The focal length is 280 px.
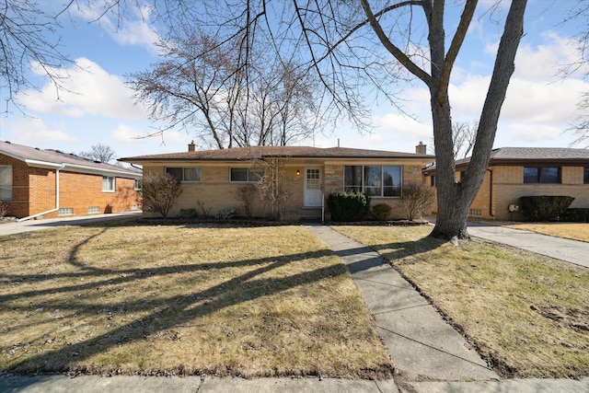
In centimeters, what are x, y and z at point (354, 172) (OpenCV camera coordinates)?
(282, -112, 1325)

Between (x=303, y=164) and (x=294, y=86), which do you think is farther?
(x=303, y=164)

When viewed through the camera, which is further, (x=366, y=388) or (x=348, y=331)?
(x=348, y=331)

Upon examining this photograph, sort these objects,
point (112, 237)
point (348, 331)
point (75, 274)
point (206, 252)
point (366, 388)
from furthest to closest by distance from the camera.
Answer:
1. point (112, 237)
2. point (206, 252)
3. point (75, 274)
4. point (348, 331)
5. point (366, 388)

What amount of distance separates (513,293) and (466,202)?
346cm

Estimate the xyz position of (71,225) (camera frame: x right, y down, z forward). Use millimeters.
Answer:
(-9363, 1197, 11883)

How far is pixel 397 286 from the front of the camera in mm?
4473

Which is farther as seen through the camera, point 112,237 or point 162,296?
point 112,237

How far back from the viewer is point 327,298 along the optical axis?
3.97 meters

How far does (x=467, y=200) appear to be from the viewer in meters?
7.27

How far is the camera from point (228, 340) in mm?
2896

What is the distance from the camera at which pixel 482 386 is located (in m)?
2.33

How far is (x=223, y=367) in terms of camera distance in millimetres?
2482

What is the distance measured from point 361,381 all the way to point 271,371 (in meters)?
0.76

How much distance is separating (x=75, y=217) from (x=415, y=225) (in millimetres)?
17418

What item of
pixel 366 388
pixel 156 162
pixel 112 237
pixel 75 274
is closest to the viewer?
pixel 366 388

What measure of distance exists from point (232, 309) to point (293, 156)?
9.70 m

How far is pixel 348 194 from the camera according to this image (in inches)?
479

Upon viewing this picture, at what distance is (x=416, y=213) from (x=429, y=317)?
987 cm

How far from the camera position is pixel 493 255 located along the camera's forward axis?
21.0ft

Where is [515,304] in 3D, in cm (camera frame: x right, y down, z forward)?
(305, 148, 390)

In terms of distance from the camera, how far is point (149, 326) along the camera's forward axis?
3174 millimetres

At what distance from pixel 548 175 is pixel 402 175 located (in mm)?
8889
